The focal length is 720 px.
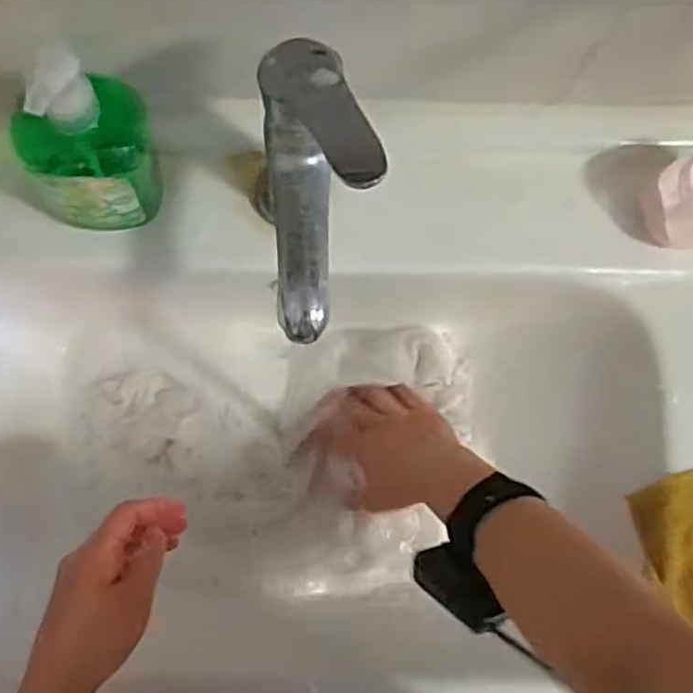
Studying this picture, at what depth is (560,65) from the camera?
0.531 meters

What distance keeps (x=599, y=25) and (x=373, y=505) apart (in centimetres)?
36.9

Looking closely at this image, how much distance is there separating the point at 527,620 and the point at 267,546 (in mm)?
245

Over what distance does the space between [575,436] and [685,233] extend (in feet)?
0.549

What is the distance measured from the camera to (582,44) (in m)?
0.517

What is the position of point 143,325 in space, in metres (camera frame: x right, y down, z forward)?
(-0.175, -0.015, 0.598)

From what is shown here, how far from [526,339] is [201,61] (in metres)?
0.331

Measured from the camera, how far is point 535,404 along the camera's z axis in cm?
61.7

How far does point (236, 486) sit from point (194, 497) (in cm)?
3.8

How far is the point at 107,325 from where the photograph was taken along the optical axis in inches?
24.38

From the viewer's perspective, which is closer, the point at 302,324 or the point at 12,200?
the point at 302,324

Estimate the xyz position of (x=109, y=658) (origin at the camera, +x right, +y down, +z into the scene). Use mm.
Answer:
(-136, 179, 378)

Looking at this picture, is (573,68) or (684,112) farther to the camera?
(684,112)

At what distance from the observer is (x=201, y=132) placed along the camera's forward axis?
542 millimetres

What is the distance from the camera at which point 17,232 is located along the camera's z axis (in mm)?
564

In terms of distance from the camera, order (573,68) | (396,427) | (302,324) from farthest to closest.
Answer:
(396,427) → (573,68) → (302,324)

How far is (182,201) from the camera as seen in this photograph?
54.5 cm

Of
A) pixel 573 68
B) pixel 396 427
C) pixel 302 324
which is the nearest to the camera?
pixel 302 324

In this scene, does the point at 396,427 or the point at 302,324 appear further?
the point at 396,427

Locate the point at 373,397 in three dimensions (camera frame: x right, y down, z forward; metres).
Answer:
(0.020, 0.049, 0.645)

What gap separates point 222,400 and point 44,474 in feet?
0.544

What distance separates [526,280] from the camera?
2.028 feet

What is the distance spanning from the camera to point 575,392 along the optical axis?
0.604 metres
